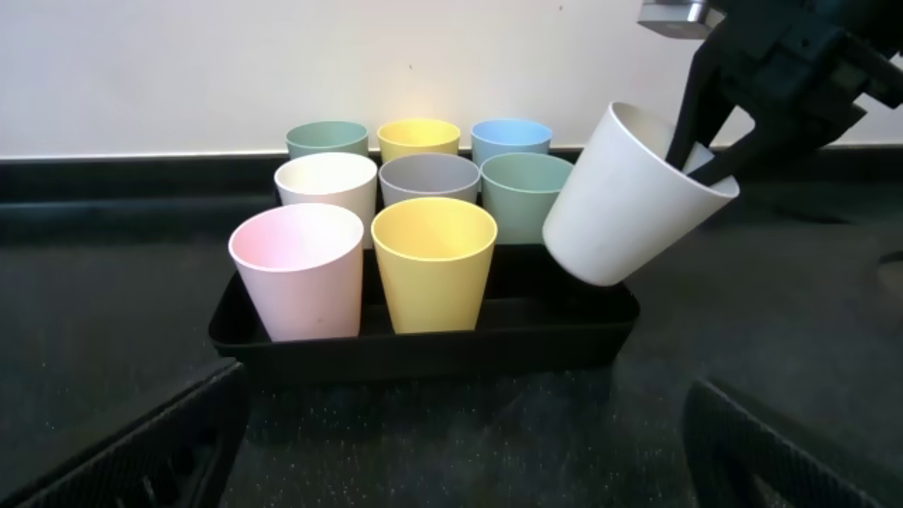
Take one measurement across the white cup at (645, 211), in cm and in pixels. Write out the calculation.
Actual span ≈ 6.4 cm
Edges: (572, 171), (685, 234)
Span in the image = sqrt((685 - 572)^2 + (234 - 171)^2) = 129 px
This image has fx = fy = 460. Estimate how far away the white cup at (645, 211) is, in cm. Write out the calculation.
Depth = focal length * actual span / span in the image = 460 * 6.4 / 129 = 22.8 cm
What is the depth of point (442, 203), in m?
0.30
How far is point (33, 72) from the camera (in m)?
0.44
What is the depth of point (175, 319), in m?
0.34
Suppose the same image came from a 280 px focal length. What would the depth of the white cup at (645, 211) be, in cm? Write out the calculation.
Depth = focal length * actual span / span in the image = 280 * 6.4 / 129 = 13.9 cm
